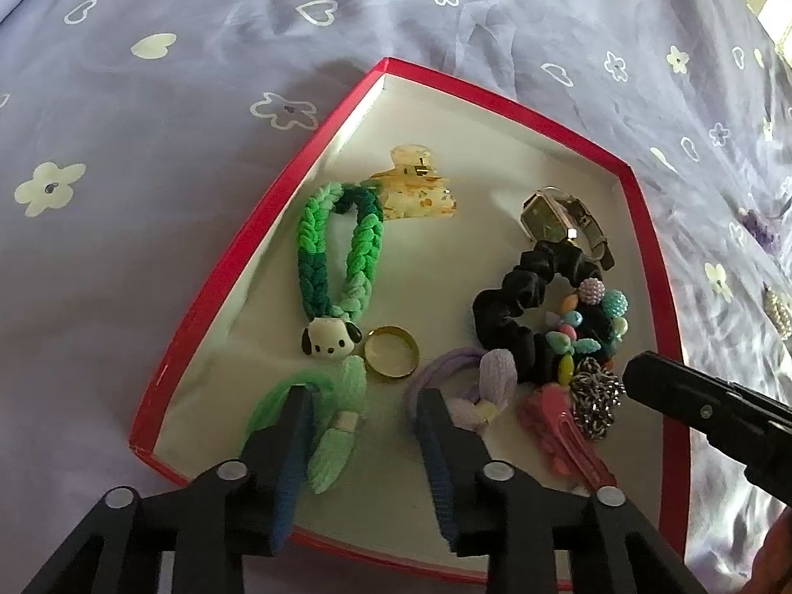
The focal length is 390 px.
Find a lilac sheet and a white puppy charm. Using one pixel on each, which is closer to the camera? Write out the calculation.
Lilac sheet: pixel (145, 153), depth ≈ 17.1 cm
White puppy charm: pixel (329, 339), depth ≈ 13.6 cm
Depths: 13.6 < 17.1
Closer: white puppy charm
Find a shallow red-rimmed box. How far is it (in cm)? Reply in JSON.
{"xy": [648, 241], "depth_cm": 20.0}
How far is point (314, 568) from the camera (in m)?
0.100
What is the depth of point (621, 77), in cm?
34.6
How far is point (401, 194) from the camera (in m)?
0.176
